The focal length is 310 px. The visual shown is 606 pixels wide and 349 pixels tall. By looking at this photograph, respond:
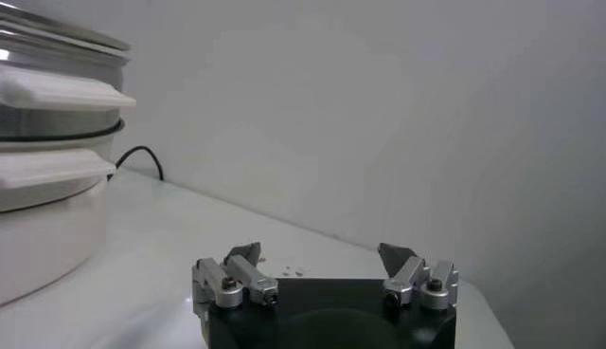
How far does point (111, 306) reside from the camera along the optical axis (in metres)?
0.293

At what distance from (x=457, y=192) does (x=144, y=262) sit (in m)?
0.453

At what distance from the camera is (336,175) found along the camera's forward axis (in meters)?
0.536

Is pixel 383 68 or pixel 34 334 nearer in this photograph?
pixel 34 334

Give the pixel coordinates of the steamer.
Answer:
[47, 143]

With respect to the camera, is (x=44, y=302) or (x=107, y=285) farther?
(x=107, y=285)

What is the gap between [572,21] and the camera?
1.351ft

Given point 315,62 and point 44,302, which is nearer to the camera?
point 44,302

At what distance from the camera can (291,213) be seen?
57.1 cm

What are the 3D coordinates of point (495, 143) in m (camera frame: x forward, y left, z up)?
(0.464, -0.281, 0.051)

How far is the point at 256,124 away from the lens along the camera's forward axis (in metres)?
0.555

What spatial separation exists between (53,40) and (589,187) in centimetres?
63.7

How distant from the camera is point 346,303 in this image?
0.489ft

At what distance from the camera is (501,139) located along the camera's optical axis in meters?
0.461

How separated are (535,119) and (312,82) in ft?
1.092

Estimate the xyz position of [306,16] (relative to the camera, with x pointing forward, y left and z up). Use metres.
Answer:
(0.499, 0.000, 0.258)

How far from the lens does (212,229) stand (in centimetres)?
48.3

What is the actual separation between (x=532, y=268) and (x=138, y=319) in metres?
0.543
